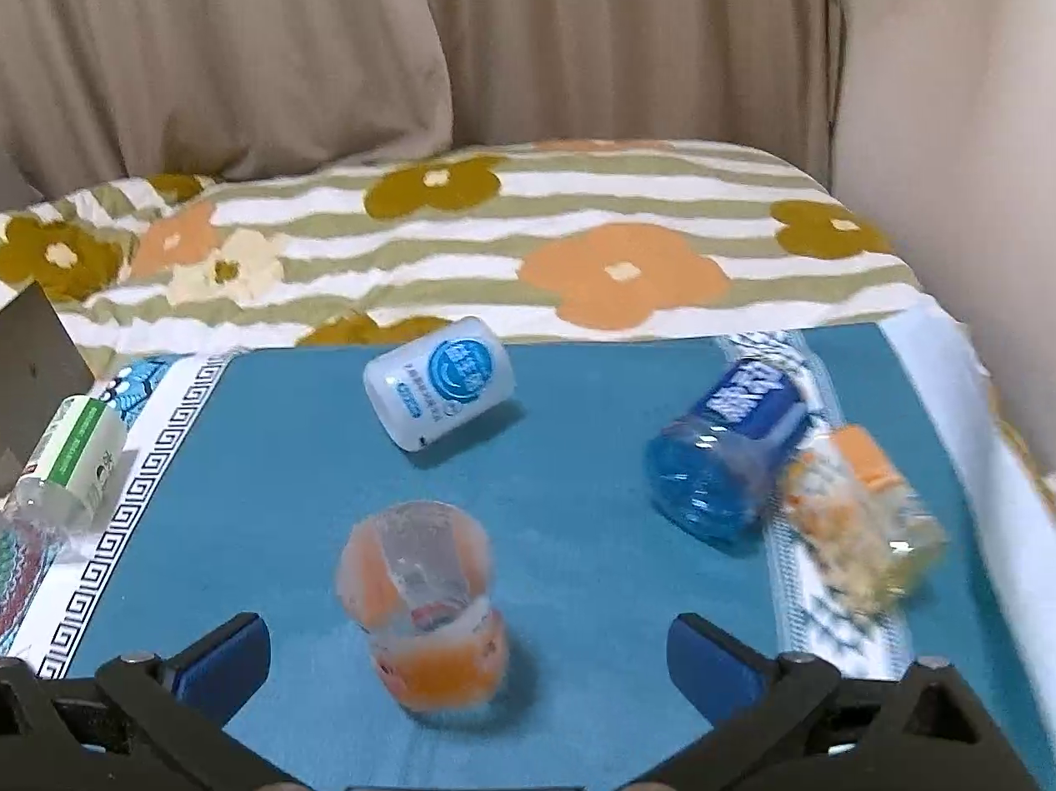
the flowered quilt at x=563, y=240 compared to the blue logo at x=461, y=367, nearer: the blue logo
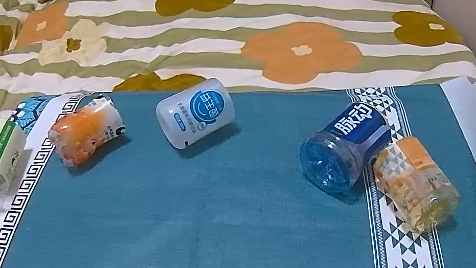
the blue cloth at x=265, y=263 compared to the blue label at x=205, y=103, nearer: the blue cloth
